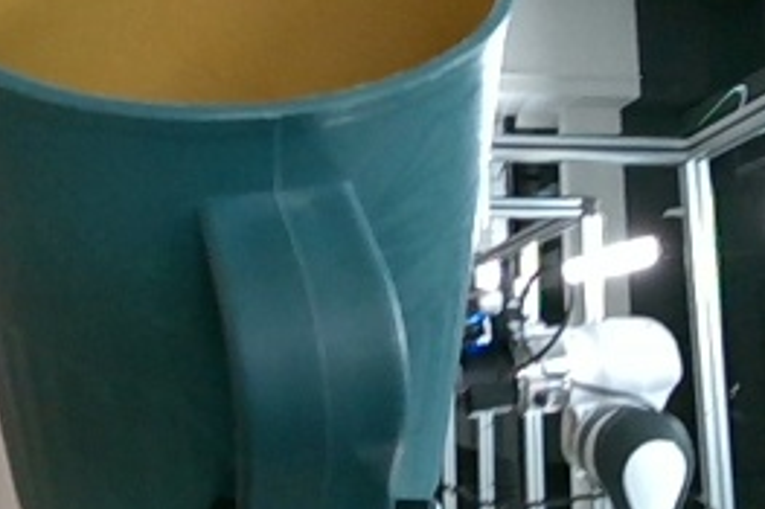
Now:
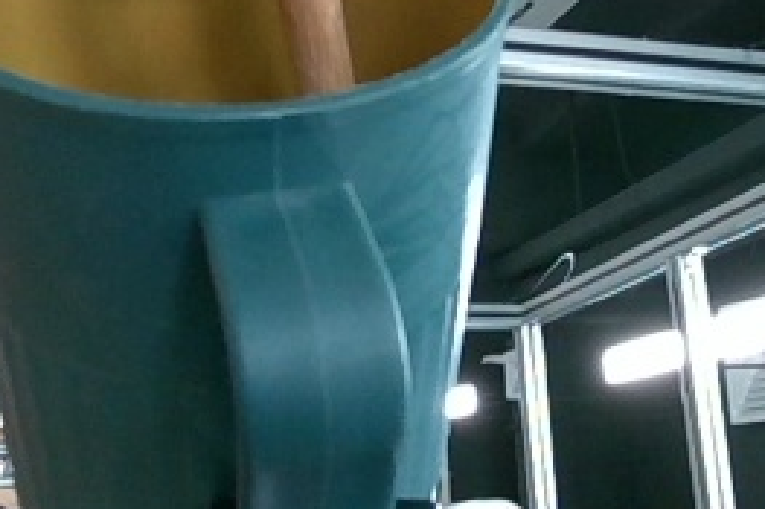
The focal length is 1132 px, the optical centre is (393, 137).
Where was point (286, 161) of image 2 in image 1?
moved
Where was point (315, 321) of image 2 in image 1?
moved
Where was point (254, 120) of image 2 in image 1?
moved
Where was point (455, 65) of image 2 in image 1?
moved
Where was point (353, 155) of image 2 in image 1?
moved
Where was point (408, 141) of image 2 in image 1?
moved
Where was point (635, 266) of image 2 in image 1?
out of view
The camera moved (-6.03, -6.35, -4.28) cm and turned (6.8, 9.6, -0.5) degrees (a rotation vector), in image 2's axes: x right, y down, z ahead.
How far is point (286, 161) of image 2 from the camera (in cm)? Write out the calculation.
In image 1: it moved, so can't triangulate
Estimated depth ≈ 12.1 cm
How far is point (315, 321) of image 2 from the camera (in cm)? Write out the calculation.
In image 1: it moved, so can't triangulate
Estimated depth ≈ 11.4 cm
